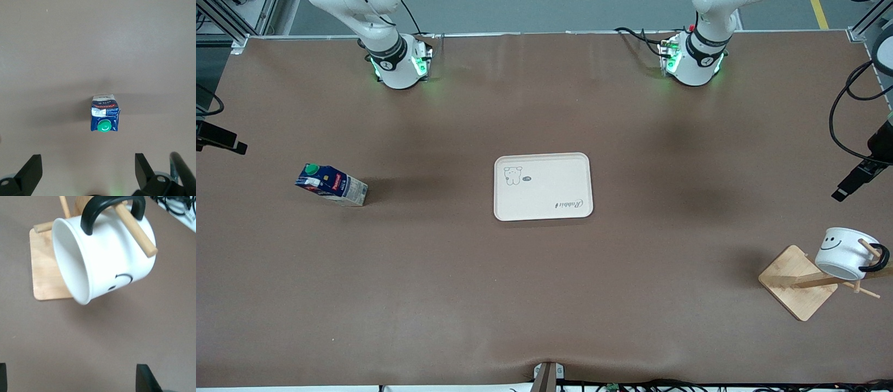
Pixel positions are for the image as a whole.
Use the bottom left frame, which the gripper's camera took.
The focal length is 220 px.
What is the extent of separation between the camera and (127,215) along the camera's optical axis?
0.182 m

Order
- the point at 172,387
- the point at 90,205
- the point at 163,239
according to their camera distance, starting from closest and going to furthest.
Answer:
1. the point at 90,205
2. the point at 172,387
3. the point at 163,239

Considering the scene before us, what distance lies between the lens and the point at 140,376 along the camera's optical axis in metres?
0.138

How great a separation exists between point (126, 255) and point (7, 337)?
34.1 centimetres

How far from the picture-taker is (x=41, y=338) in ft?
1.519

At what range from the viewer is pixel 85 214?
193 mm

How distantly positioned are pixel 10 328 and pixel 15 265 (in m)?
0.138

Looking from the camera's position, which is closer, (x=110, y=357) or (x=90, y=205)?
(x=90, y=205)

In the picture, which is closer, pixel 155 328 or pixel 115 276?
pixel 115 276

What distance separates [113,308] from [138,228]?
34.2cm

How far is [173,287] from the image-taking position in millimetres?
549

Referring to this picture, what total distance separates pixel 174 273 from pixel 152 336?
165 mm

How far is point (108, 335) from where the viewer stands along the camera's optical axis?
19.58 inches

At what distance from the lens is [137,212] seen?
209 millimetres

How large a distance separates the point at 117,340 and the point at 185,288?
21.6cm

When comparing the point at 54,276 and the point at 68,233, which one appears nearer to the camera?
the point at 68,233

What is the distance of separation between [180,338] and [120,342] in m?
0.152

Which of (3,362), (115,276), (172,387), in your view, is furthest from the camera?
(172,387)

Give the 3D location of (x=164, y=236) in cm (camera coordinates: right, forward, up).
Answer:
(16.7, 56.2, 14.4)

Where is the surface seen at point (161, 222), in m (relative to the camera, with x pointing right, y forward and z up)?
(0.160, 0.565, 0.180)

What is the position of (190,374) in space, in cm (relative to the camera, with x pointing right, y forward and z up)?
(21.7, 52.9, -18.9)

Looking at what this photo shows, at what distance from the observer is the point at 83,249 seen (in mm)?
203

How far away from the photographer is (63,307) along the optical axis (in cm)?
48.3
